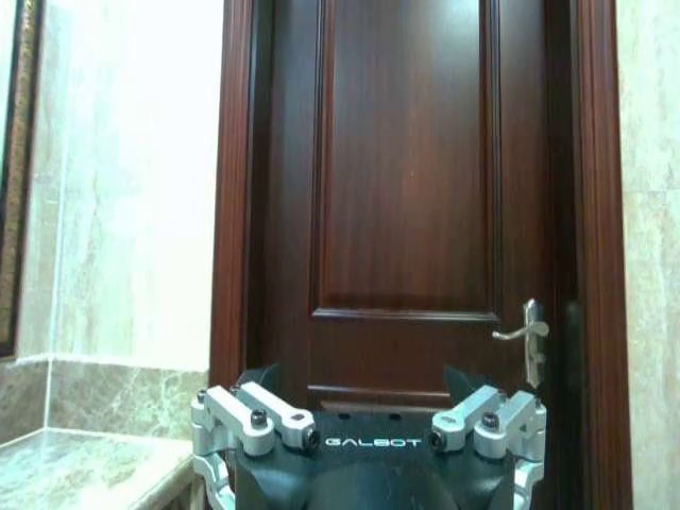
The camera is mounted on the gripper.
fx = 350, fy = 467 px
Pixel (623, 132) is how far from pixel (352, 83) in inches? ~23.1 in.
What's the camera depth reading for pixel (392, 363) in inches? ~31.4 in.
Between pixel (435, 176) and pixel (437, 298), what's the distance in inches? ~8.5 in.
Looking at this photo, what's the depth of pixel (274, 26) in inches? ~34.8 in.
